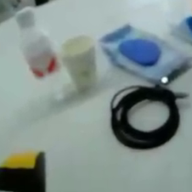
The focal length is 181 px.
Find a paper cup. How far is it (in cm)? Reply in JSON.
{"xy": [81, 62], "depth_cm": 30.2}
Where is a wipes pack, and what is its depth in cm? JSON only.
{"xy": [144, 53], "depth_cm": 38.9}
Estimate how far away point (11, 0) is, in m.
1.93
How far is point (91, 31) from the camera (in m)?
0.54
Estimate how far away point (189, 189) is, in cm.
17.9
